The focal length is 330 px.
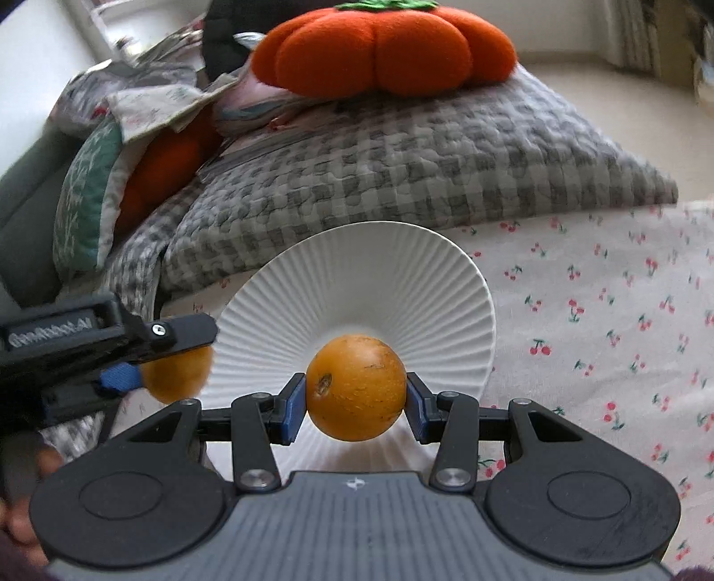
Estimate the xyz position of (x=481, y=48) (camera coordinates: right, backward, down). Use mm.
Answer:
(146, -274, -292)

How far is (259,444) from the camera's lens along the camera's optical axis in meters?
0.070

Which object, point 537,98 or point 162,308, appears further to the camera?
point 162,308

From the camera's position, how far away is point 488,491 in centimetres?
5.1

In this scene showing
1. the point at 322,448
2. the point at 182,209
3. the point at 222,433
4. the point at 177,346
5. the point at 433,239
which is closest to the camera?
the point at 222,433

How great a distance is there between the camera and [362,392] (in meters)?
0.117

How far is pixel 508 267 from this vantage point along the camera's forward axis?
0.229m

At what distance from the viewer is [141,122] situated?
0.403 m

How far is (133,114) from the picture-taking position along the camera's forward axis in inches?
15.67

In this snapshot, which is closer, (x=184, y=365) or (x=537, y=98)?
(x=184, y=365)

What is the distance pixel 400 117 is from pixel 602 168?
0.693 ft

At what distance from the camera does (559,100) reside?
26.2 cm

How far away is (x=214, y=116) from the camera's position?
1.597 feet

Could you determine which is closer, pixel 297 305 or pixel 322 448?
pixel 322 448

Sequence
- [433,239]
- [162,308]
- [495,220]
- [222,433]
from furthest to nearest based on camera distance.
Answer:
[162,308], [495,220], [433,239], [222,433]

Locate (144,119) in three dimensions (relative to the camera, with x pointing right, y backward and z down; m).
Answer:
(-0.347, -0.406, -0.304)

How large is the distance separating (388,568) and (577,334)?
0.203 m

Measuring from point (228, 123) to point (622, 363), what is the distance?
0.615 m

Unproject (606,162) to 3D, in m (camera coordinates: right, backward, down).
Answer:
(0.220, -0.207, -0.123)

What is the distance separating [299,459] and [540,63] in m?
2.345

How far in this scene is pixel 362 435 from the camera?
0.394 feet

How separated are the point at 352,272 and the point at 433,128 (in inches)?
6.35

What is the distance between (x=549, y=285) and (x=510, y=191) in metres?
0.090
